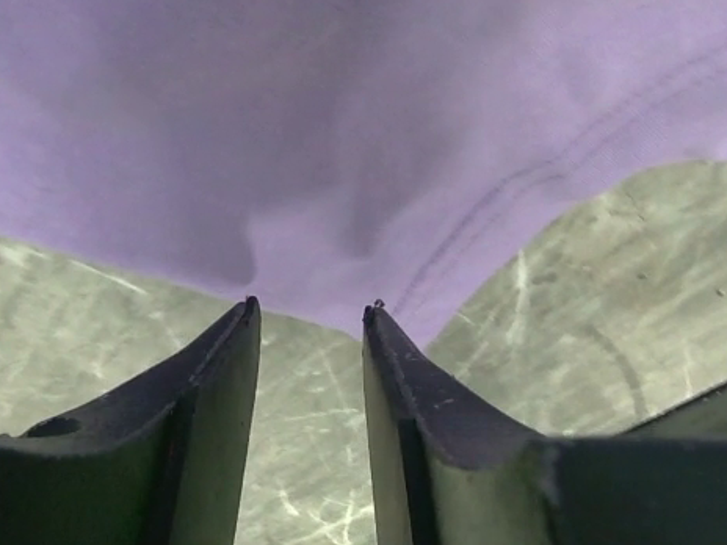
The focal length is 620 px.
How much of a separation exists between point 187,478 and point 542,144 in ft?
0.371

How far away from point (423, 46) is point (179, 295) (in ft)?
0.283

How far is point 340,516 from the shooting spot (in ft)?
0.927

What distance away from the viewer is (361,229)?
0.156m

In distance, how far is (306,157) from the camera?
136 millimetres

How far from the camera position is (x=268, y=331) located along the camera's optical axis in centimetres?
17.7

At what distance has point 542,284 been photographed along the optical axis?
0.198 metres

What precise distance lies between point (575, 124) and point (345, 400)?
4.66 inches

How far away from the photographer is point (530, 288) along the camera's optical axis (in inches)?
7.79

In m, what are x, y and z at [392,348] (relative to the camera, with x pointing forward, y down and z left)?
(0.113, 0.014, -0.005)

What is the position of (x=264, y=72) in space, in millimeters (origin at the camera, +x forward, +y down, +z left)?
(119, -40, 20)

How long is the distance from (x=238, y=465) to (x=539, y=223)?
0.103 m

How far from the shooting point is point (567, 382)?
250mm

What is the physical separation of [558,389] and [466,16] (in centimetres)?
17.2

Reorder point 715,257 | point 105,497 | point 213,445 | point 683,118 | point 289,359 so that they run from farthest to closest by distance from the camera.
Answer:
point 715,257 > point 289,359 > point 683,118 > point 213,445 > point 105,497

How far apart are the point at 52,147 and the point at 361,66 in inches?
2.51

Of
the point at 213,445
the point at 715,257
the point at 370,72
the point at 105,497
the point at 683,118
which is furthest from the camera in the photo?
the point at 715,257

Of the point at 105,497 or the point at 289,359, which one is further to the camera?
the point at 289,359

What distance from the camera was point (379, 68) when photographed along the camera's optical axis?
125 mm

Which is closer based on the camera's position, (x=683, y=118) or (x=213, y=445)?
(x=213, y=445)

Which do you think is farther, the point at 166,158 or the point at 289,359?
the point at 289,359

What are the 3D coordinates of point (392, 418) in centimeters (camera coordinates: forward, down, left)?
(8.7, 2.0, -0.4)

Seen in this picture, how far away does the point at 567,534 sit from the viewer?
0.032m
